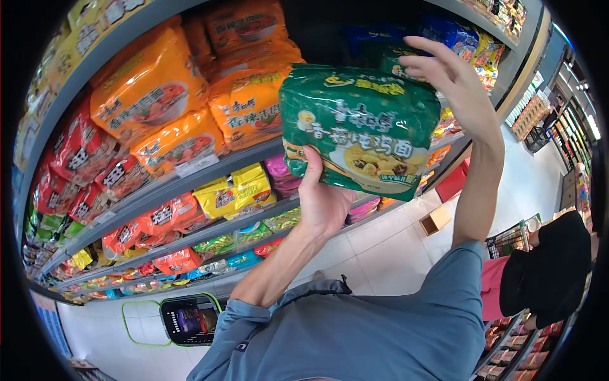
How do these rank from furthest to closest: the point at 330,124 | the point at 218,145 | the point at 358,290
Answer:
the point at 358,290
the point at 218,145
the point at 330,124

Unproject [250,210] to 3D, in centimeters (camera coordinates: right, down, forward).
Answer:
(-19.9, 7.7, 63.2)

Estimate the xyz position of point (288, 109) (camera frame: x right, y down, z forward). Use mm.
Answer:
(-26, -95, 224)

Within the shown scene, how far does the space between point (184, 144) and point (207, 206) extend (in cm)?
18.7

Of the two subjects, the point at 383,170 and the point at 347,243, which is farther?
the point at 347,243

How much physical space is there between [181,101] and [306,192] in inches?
10.03

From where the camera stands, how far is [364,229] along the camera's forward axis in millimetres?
1544

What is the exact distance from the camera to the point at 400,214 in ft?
5.251

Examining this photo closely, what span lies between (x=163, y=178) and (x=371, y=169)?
425 mm

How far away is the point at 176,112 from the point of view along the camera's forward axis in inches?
10.17

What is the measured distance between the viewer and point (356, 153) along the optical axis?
22.4 centimetres

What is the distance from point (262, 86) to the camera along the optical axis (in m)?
0.308

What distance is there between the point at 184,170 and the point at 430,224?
6.270 ft

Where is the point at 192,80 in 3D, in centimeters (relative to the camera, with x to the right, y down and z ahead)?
(-18.0, -16.5, 22.6)

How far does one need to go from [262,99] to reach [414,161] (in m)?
0.264

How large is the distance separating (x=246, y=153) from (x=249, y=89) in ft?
0.482

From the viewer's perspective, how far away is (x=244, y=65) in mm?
340

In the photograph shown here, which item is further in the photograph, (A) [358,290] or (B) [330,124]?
(A) [358,290]

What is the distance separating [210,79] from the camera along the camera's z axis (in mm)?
321

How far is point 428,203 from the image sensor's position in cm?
167.0

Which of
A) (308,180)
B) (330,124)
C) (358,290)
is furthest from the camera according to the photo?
(358,290)

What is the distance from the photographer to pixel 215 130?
0.331m

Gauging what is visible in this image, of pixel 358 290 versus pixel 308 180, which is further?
pixel 358 290
